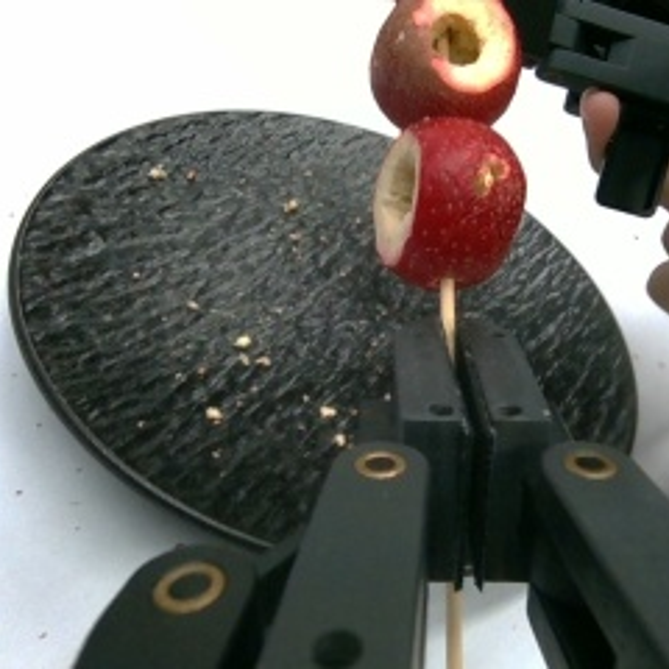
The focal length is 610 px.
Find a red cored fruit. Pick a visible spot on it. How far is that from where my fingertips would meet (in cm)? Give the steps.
Where the fingertips would meet: at (439, 375), depth ≈ 11.4 cm
Red cored fruit: at (450, 185), depth ≈ 8.9 cm
Ahead = object depth - fingertip depth = 8.9 - 11.4 = -2.5 cm
Right of the fingertips ≈ 0.0 cm
Down from the fingertips ≈ -2.9 cm
Total distance = sqrt(ahead^2 + right^2 + down^2) = sqrt((-2.5)^2 + 0.0^2 + (-2.9)^2) = 3.8 cm
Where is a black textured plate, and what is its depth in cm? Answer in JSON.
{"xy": [207, 299], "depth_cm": 19.3}
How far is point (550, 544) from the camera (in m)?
0.07
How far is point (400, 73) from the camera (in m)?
0.10
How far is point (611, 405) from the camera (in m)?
0.21
